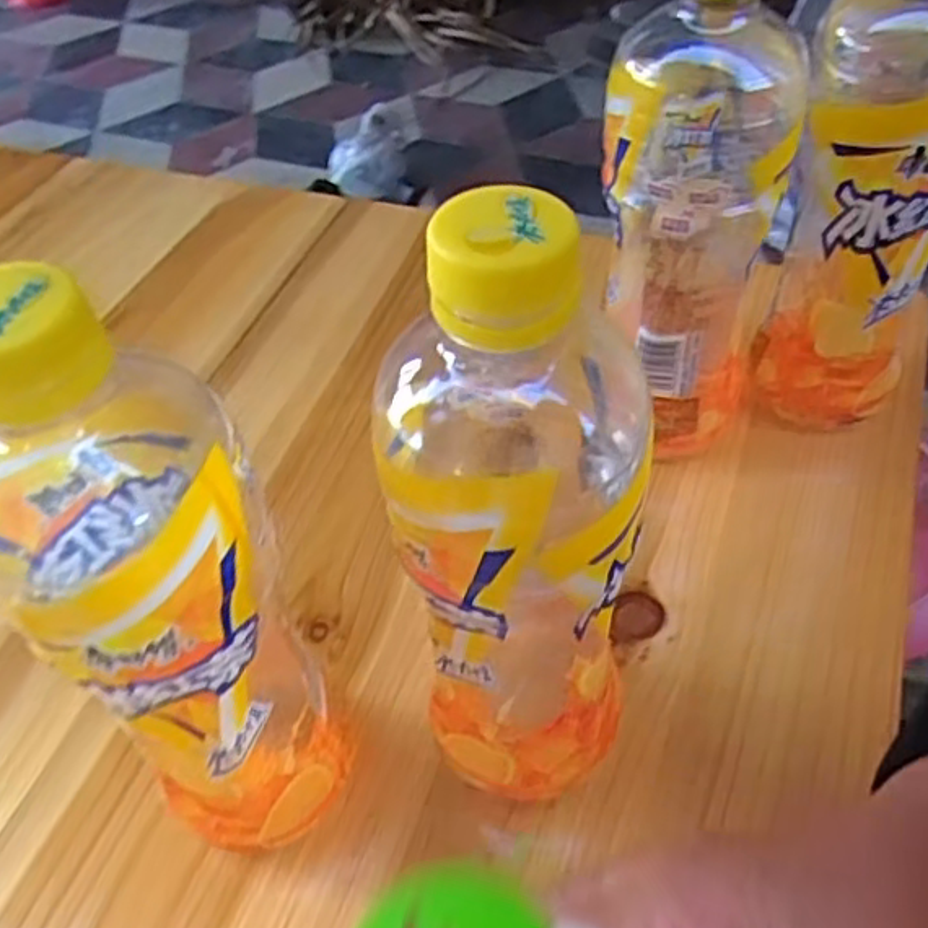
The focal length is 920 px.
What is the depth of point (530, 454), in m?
0.215
